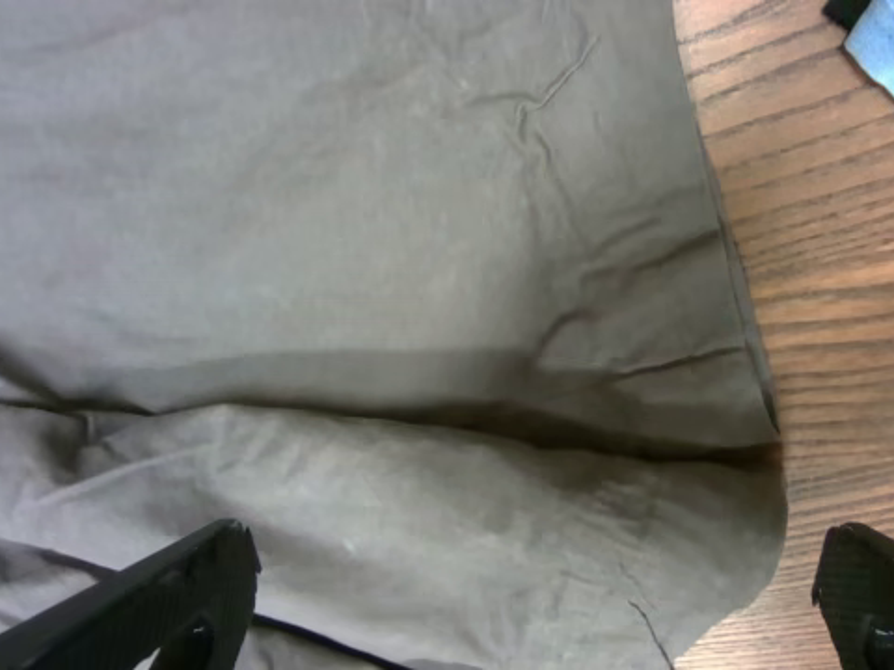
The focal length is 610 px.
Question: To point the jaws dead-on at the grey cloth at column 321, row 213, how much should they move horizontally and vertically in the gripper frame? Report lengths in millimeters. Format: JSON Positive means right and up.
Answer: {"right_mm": -76, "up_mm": 22}

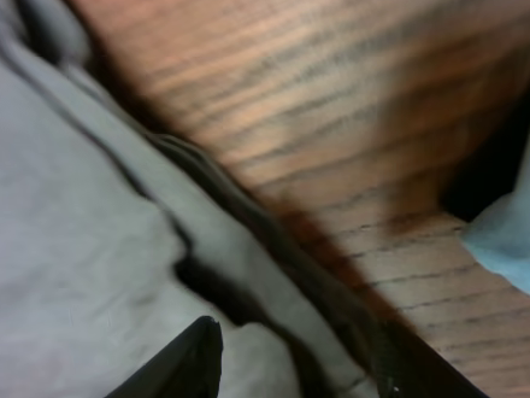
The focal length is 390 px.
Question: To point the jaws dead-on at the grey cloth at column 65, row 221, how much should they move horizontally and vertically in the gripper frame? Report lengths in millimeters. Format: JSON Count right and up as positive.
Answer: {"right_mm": -80, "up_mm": 7}

